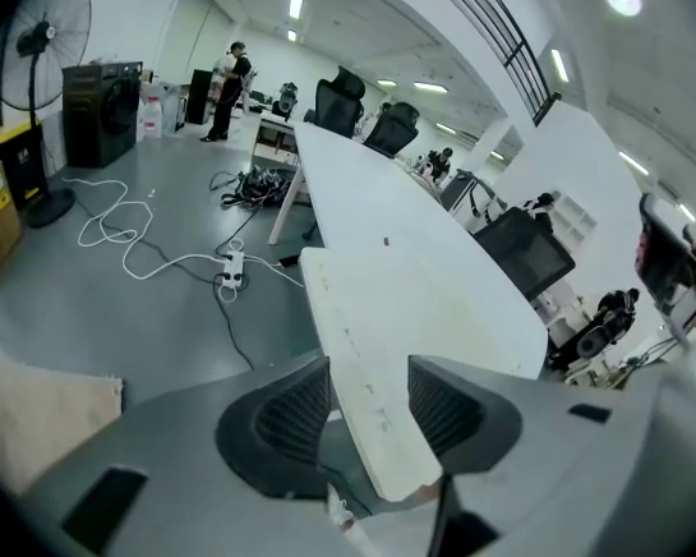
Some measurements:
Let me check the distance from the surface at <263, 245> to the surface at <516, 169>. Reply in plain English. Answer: Taking depth into account, the surface at <263, 245> and the surface at <516, 169> are 4315 mm apart.
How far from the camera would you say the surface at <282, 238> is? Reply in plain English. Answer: From the viewpoint of this photo, the surface at <282, 238> is 1256 mm away.
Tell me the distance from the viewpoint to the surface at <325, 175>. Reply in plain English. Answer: The surface at <325, 175> appears at a camera distance of 390 mm.
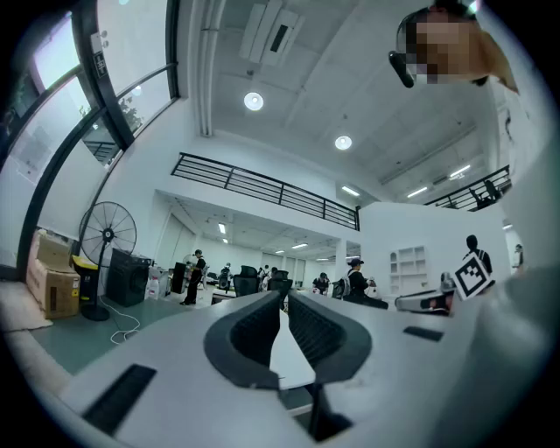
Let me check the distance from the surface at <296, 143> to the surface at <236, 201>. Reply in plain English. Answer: Taking depth into account, the surface at <296, 143> and the surface at <236, 201> are 3255 mm apart.
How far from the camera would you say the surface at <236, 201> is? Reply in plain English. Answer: From the viewpoint of this photo, the surface at <236, 201> is 3086 mm away.
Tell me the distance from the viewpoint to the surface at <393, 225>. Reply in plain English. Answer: The surface at <393, 225> appears at a camera distance of 2918 mm.
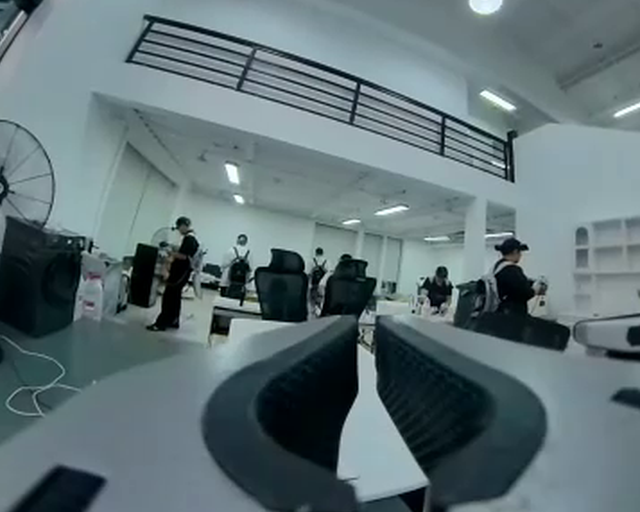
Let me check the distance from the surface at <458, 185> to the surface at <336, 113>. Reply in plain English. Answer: Taking depth into account, the surface at <458, 185> and the surface at <336, 113> are 2046 mm apart.
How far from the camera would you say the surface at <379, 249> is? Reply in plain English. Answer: From the viewpoint of this photo, the surface at <379, 249> is 6531 mm away.
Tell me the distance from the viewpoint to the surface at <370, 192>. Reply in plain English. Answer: The surface at <370, 192> appears at a camera distance of 4574 mm.
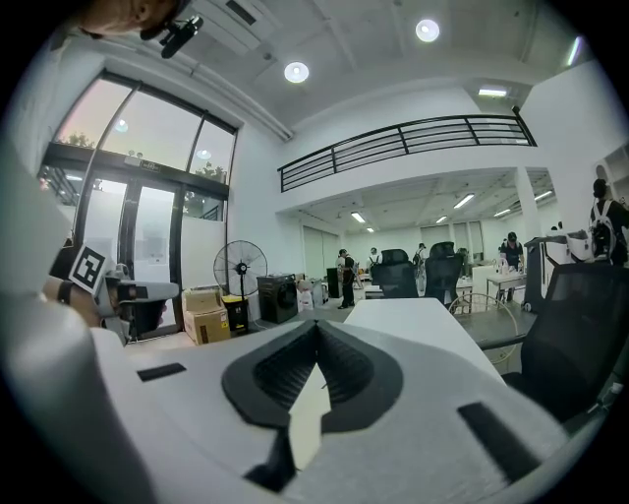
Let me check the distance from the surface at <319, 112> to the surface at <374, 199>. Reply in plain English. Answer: Taking depth into account, the surface at <319, 112> and the surface at <374, 199> are 2942 mm apart.
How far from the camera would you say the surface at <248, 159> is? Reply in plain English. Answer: From the viewpoint of this photo, the surface at <248, 159> is 3030 mm away.
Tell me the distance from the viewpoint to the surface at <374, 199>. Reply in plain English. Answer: The surface at <374, 199> appears at a camera distance of 3616 mm.
